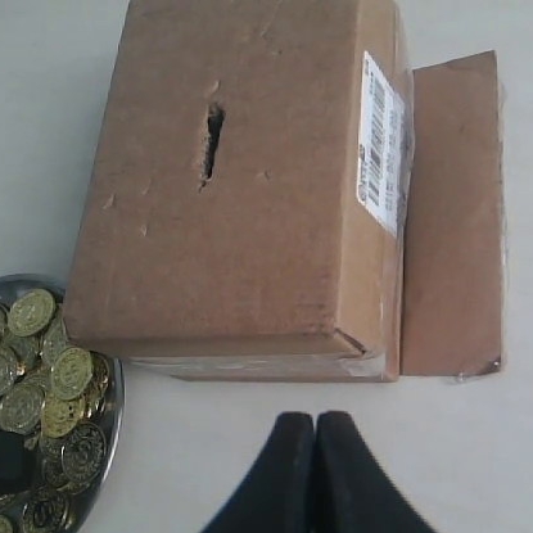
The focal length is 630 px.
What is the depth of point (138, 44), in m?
0.330
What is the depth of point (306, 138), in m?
0.270
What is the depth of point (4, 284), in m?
0.433
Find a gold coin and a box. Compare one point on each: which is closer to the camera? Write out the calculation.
Gold coin: at (32, 311), depth: about 41.6 cm
Box: at (238, 256), depth: about 26.2 cm
Comparison: 26.2 < 41.6
Closer to the camera: box
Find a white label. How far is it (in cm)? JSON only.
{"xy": [383, 108], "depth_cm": 29.8}
